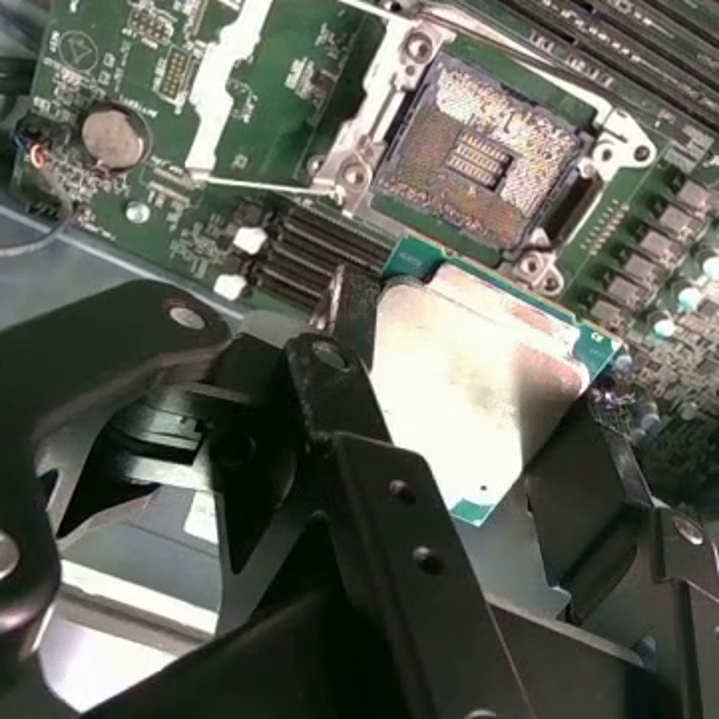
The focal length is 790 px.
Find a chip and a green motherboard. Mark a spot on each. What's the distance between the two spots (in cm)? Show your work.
Chip: at (480, 156), depth ≈ 26.6 cm
Green motherboard: at (676, 132), depth ≈ 26.1 cm
Offset across the image ≈ 6.5 cm
Depth offset = 26.6 − 26.1 = 0.5 cm
Total distance = √(offset across the image² + depth offset²) = √(6.5² + 0.5²) = 6.5 cm
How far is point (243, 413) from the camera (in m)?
0.108
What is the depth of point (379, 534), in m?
0.080
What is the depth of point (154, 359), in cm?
9.5
